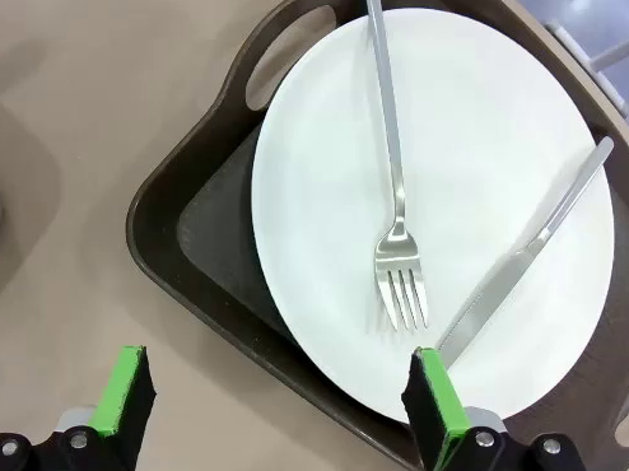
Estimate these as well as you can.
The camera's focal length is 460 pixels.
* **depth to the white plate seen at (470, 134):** 27.4 cm
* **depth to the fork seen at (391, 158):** 24.8 cm
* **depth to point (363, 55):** 25.0 cm
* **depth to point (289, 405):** 24.0 cm
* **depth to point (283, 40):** 26.3 cm
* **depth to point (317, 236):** 23.9 cm
